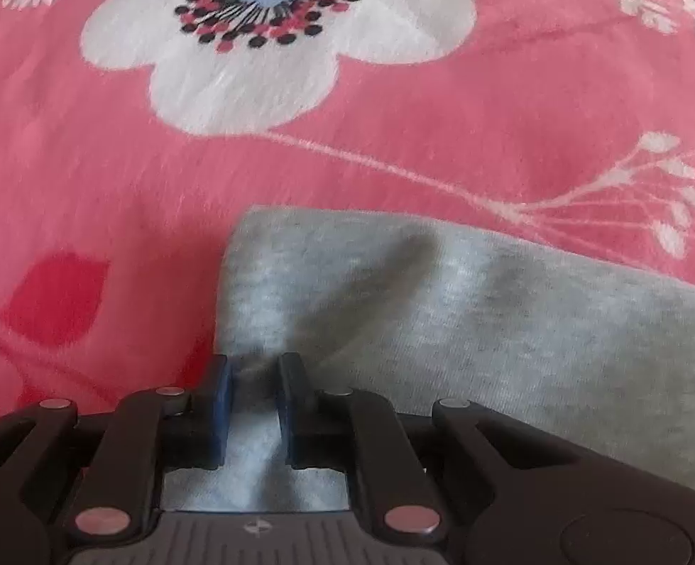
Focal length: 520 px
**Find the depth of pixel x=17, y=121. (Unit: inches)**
Depth: 9.9 in.

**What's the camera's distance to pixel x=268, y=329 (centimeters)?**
That's 13.9 cm.

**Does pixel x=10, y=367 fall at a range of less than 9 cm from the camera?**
No.

